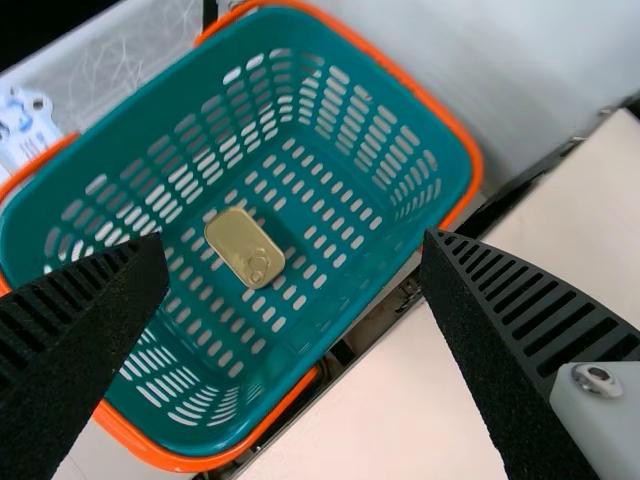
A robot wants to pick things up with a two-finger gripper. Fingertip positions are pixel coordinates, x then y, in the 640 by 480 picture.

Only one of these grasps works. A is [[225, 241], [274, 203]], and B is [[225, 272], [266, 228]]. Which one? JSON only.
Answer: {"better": "B", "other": "finger_hits_object"}

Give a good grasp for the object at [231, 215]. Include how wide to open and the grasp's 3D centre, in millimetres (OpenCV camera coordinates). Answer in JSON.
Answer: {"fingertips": [[222, 273], [271, 231]], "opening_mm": 78, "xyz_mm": [-89, 22, 477]}

